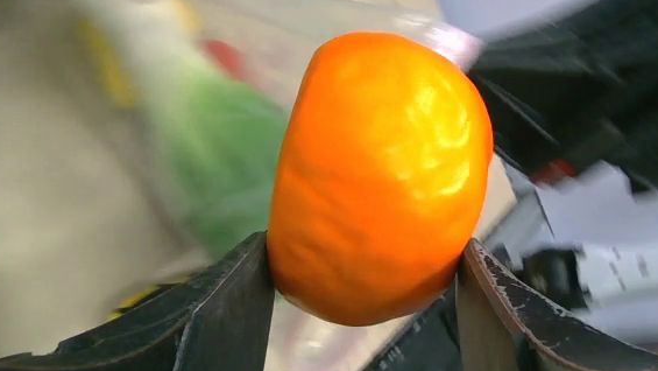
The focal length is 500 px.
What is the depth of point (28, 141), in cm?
32.6
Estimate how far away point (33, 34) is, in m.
0.35
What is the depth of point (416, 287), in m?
0.12
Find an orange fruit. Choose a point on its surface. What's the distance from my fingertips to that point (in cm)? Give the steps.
Where the fingertips would meet: at (367, 244), depth: about 14.8 cm
Orange fruit: at (387, 144), depth: about 11.7 cm
Forward = object depth - fingertip depth = 11.7 - 14.8 = -3.1 cm
Right of the fingertips: about 0.6 cm
Down from the fingertips: about -2.8 cm
Distance = sqrt(forward^2 + right^2 + down^2) = sqrt((-3.1)^2 + 0.6^2 + (-2.8)^2) = 4.2 cm
